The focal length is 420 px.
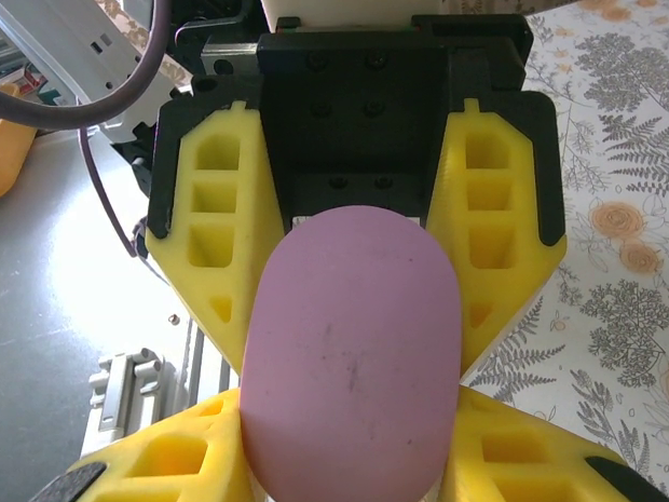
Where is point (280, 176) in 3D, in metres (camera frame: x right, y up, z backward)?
(-0.017, 0.023, -0.128)

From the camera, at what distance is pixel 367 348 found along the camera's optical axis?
0.074 m

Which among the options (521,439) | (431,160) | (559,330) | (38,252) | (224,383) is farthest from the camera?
(38,252)

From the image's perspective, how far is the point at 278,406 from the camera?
0.074 m

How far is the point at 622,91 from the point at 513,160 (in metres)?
0.464

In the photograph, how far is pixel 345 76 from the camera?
11.8cm

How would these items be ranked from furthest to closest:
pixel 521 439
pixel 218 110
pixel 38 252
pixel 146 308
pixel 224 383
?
pixel 38 252
pixel 146 308
pixel 224 383
pixel 218 110
pixel 521 439

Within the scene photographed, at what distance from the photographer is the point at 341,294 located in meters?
0.078

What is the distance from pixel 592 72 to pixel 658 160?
0.486 ft

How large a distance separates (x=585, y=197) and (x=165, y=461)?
0.417 meters

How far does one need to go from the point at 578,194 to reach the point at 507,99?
0.339m

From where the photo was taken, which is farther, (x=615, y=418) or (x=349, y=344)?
(x=615, y=418)

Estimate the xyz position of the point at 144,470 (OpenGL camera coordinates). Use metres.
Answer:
(-0.028, -0.033, -0.062)

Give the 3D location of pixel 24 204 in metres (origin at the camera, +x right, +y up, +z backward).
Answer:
(-0.458, 0.068, -0.619)

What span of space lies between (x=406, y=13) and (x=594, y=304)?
0.293 meters

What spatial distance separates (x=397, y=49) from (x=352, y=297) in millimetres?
72

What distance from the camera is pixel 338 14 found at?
0.127m

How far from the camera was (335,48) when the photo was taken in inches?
4.41

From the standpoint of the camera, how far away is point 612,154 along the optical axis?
402 millimetres

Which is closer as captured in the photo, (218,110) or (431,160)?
(218,110)

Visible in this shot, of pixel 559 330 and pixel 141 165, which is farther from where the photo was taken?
pixel 141 165

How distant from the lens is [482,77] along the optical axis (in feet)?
0.351

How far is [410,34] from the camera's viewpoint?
0.115 meters
